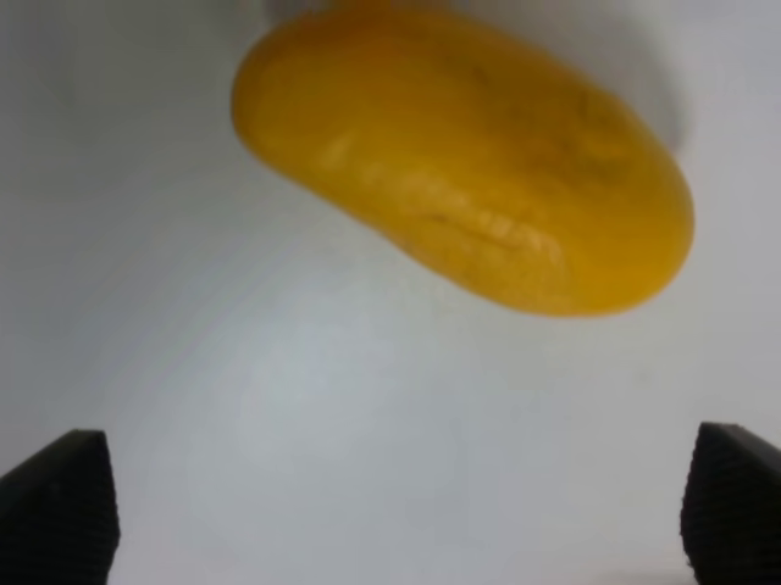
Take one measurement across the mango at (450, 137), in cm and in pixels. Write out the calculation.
Actual span ≈ 11.4 cm
Opposite edges: (276, 30), (674, 276)
Apparent span = sqrt((674 - 276)^2 + (276 - 30)^2) = 468 px
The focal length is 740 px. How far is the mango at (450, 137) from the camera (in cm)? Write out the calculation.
Distance = focal length * actual span / apparent span = 740 * 11.4 / 468 = 18.0 cm
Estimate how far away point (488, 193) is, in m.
0.168
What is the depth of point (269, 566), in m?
0.271
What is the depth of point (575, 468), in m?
0.255
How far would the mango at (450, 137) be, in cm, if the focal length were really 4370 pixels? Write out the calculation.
Distance = focal length * actual span / apparent span = 4370 * 11.4 / 468 = 106.4 cm
